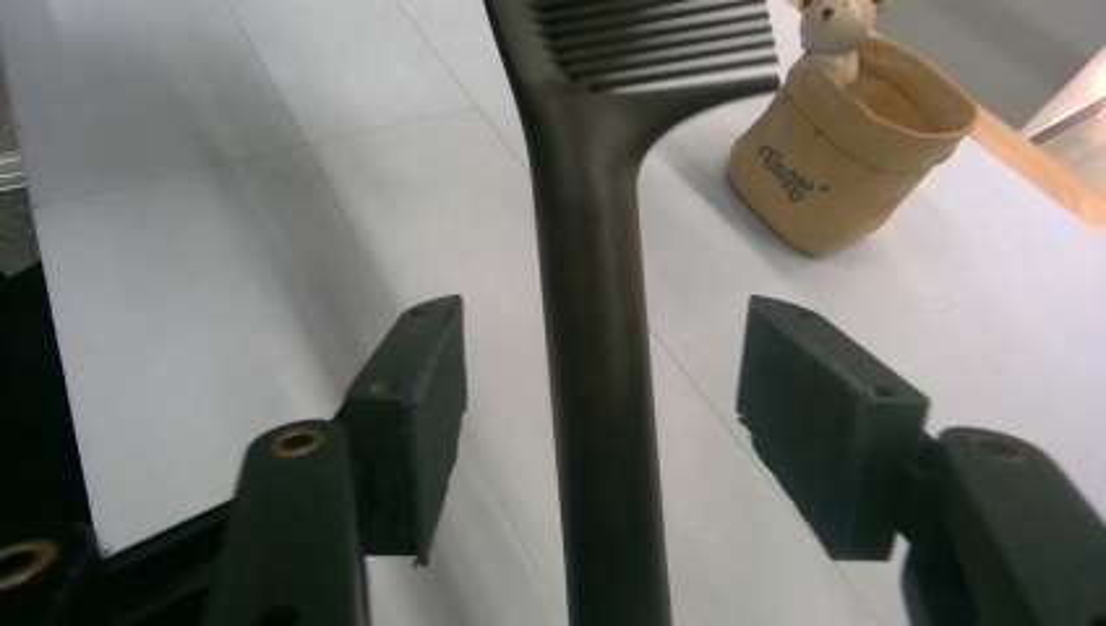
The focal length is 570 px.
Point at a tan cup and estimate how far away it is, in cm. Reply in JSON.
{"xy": [843, 147], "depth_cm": 23.9}
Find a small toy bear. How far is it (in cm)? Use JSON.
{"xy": [836, 35], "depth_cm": 22.7}
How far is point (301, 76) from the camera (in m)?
0.30
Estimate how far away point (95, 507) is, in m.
0.17
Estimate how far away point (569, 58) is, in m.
0.09
